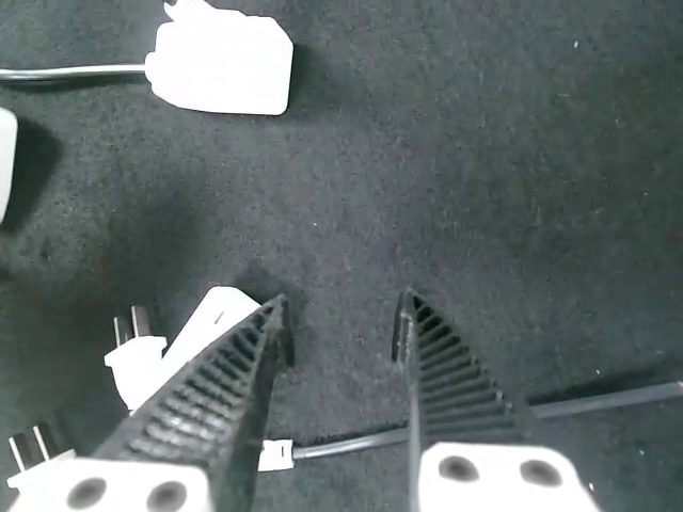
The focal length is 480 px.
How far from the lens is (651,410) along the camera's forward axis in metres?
0.15

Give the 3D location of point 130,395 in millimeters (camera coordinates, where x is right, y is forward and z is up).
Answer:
(-75, 180, -54)

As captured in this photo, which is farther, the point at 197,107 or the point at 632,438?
the point at 197,107

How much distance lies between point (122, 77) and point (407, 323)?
6.31 inches

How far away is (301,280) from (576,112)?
11.0cm

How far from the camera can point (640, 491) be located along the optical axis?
15.3 centimetres

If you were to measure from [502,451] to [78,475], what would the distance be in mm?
67

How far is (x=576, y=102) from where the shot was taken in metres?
0.16

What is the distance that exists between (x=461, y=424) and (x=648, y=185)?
4.50 inches

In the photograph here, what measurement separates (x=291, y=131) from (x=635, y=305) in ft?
0.43

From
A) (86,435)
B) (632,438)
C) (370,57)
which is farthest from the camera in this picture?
(86,435)

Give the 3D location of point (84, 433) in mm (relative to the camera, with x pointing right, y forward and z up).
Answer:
(-103, 200, -76)

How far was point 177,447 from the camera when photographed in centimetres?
8.3

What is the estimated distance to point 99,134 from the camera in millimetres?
203

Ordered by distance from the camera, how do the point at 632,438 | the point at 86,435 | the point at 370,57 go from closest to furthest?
the point at 632,438 < the point at 370,57 < the point at 86,435

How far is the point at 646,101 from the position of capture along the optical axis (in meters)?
0.16

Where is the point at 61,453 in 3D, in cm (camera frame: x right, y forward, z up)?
(-11.2, 19.9, -8.4)

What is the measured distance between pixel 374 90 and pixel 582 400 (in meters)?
0.13

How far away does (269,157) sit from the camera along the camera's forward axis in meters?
0.18

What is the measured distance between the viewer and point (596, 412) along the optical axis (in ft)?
0.51

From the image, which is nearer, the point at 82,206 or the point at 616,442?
the point at 616,442

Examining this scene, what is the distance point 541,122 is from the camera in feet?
0.54

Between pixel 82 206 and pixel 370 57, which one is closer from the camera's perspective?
pixel 370 57
